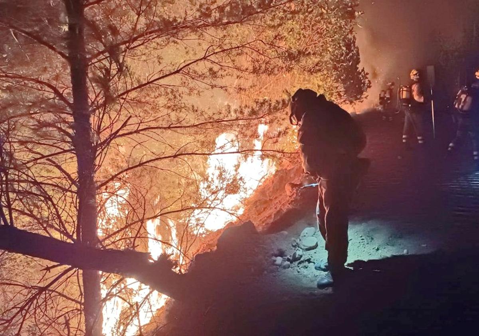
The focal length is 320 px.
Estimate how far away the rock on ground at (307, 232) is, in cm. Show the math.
Endpoints: (300, 232), (316, 231)
Real size ~ 30.4 cm
Size in pixels = sqrt((316 - 300)**2 + (232 - 231)**2) = 16 px
Distance = focal length * real size / size in pixels = 320 * 30.4 / 16 = 608.0 cm
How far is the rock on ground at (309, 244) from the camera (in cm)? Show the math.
Endpoints: (299, 243), (317, 243)
Real size ~ 34.5 cm
Size in pixels = 317 - 299 = 18 px
Distance = focal length * real size / size in pixels = 320 * 34.5 / 18 = 613.3 cm
